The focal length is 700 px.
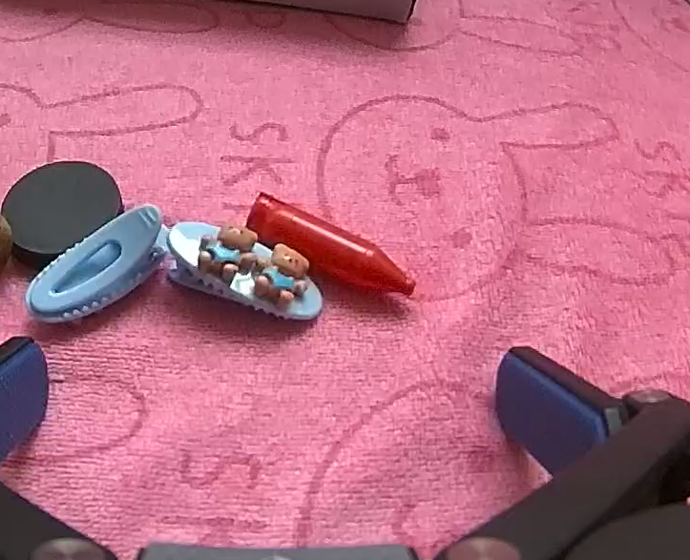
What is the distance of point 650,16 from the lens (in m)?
0.281

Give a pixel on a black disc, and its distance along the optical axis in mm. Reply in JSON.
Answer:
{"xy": [63, 200], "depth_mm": 177}

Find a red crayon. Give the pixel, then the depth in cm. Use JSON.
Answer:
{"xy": [330, 243], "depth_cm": 17.3}

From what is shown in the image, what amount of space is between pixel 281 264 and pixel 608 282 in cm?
9.0

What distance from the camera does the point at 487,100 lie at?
0.230 metres

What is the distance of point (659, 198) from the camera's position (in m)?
0.209

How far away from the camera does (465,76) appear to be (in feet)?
0.778

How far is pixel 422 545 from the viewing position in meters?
0.141

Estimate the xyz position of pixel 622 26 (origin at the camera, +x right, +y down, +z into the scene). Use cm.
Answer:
(12.0, -10.3, 27.2)

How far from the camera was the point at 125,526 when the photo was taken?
0.136 metres

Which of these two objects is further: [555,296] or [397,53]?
[397,53]

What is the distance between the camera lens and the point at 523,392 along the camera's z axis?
13.4cm

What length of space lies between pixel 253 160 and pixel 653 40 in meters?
0.183

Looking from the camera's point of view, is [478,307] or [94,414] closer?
[94,414]

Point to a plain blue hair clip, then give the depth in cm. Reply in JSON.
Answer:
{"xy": [96, 277], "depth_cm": 16.0}

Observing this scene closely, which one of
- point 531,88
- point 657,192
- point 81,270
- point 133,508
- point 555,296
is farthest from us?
point 531,88

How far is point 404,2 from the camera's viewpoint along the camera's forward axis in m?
0.244

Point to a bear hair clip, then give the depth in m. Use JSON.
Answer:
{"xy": [246, 269], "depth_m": 0.167}

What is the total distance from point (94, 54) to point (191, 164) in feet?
0.221

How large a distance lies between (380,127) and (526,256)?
0.205ft

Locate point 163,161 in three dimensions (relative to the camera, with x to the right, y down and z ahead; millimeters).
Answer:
(-52, -34, 199)
